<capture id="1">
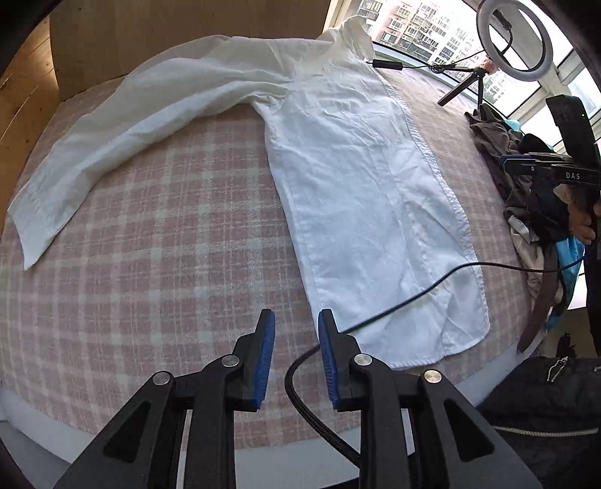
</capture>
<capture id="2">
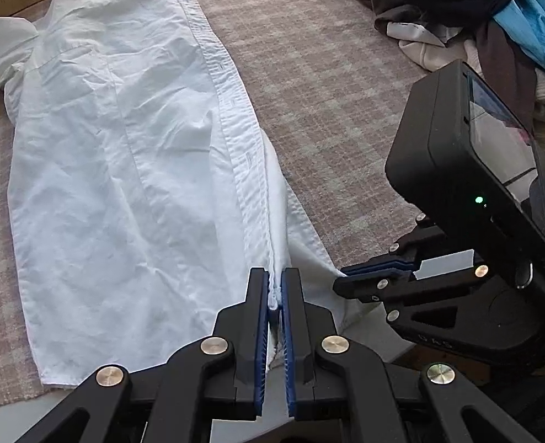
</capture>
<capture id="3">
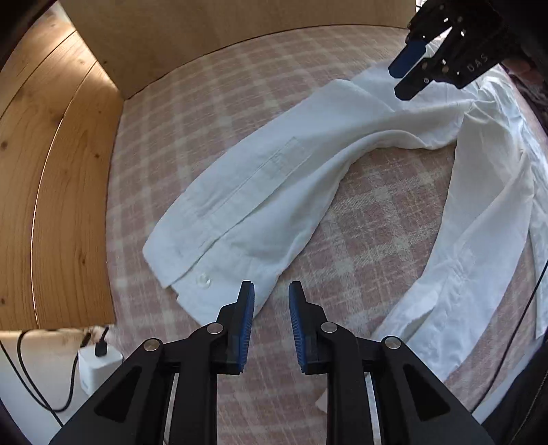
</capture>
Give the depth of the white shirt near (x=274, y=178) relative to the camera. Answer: 139 mm.
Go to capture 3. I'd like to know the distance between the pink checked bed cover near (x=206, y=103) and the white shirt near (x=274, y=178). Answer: 117 mm.
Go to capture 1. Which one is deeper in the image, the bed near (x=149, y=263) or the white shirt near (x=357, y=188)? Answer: The white shirt.
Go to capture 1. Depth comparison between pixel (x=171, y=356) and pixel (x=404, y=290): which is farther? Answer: Pixel (x=404, y=290).
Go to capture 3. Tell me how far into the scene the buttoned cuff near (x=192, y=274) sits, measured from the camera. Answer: 140 mm.
